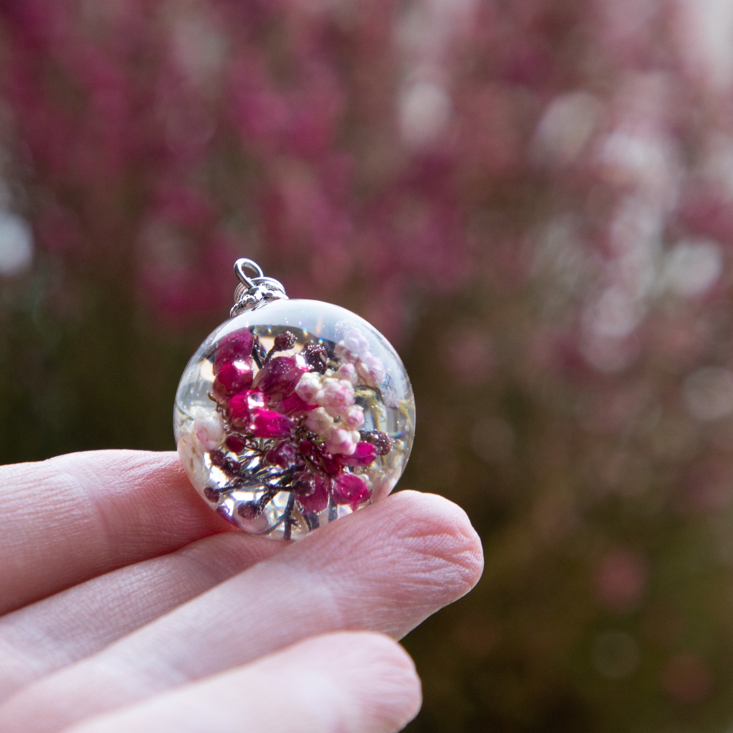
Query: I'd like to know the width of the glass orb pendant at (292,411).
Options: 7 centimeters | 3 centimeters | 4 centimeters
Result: 3 centimeters
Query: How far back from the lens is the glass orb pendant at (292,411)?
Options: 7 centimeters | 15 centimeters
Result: 15 centimeters
